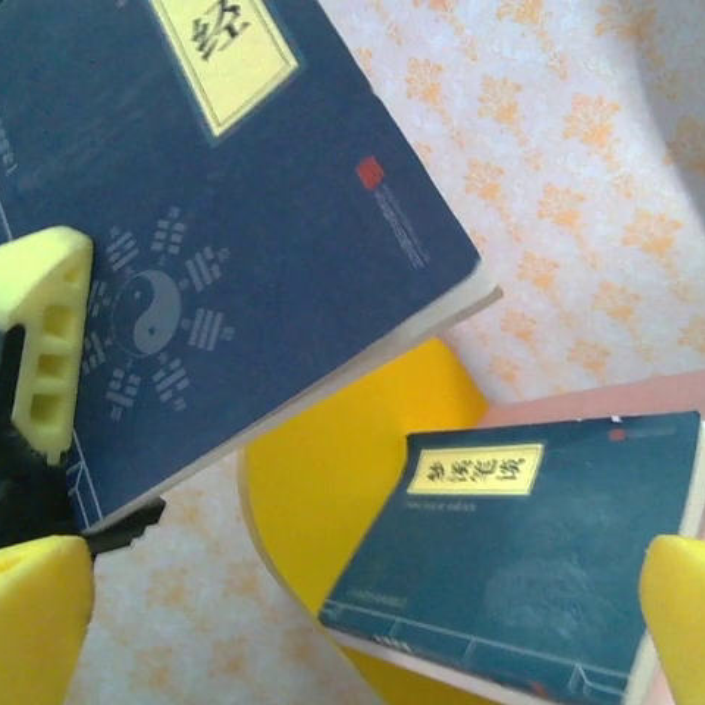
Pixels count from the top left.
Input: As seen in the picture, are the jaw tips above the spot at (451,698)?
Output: yes
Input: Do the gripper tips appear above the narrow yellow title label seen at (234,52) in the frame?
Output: no
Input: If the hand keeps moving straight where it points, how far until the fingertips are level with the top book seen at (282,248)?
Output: approx. 6.9 cm
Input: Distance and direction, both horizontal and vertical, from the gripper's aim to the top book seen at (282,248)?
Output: left: 2.1 cm, up: 3.3 cm
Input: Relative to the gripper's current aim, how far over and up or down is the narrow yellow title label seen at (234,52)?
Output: left: 3.6 cm, up: 7.7 cm
